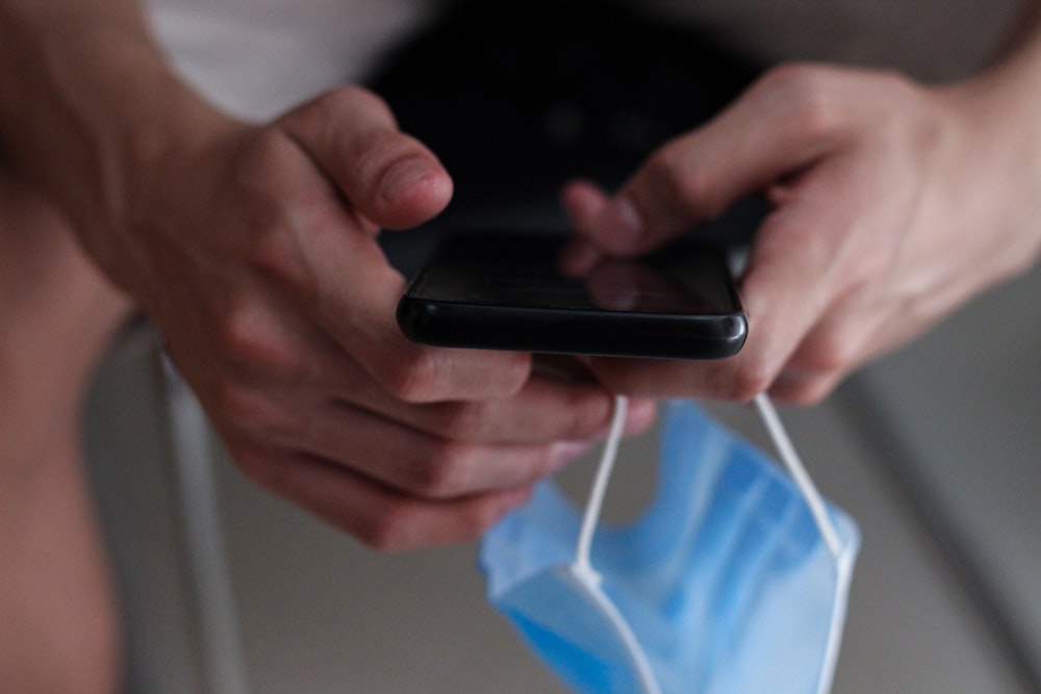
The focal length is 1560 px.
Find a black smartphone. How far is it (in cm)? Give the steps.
Pixel: (573, 298)
Edge pixels: (407, 291), (744, 313)
Span in pixels = √((744 - 407)² + (313 - 291)²) = 338 px
True span ≈ 7.1 cm
Depth = focal length × true span / span in pixels = 1560 × 7.1 / 338 = 32.8 cm
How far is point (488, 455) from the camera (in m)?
0.388
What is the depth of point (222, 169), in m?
0.382
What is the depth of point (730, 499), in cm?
41.2
